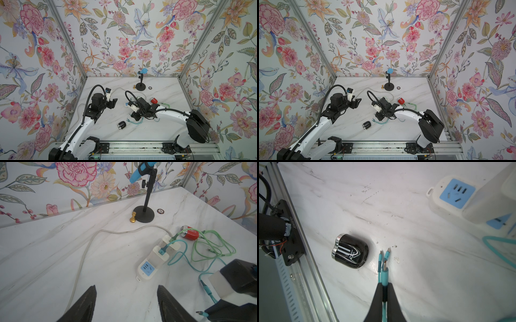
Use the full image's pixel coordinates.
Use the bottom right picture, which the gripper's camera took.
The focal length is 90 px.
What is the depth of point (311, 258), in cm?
23.5
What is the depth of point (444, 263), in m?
0.148
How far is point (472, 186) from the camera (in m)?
0.124
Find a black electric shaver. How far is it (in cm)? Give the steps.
Position in the image: (350, 253)
Opposite edges: (334, 244), (366, 258)
Span in the image = √((366 - 334)² + (258 - 244)²) = 35 px
Real span ≈ 6.7 cm
Distance = focal length · real span / span in the image = 90 · 6.7 / 35 = 17.2 cm
